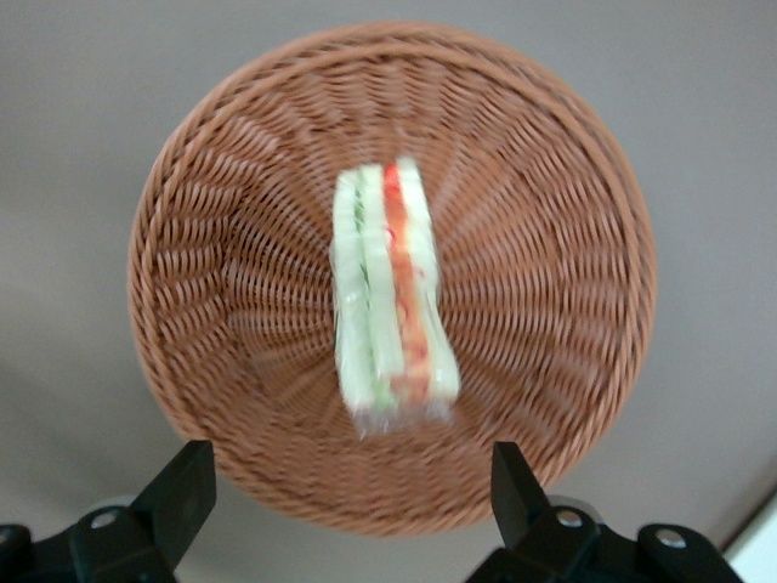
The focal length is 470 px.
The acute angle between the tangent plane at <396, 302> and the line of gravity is 37 degrees.
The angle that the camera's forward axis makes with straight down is 13 degrees.
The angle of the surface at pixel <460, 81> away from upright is 33 degrees.
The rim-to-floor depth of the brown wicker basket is 4.8 centimetres.
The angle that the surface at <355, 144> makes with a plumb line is 85 degrees.
